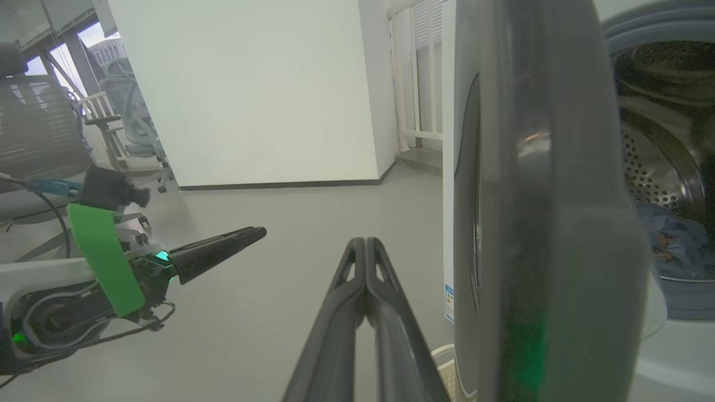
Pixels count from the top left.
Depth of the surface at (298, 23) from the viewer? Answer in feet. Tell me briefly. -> Roughly 4.7 ft from the viewpoint.
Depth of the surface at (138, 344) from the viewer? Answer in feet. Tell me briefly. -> Roughly 2.5 ft from the viewpoint.
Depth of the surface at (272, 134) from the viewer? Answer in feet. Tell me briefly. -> Roughly 5.8 ft from the viewpoint.
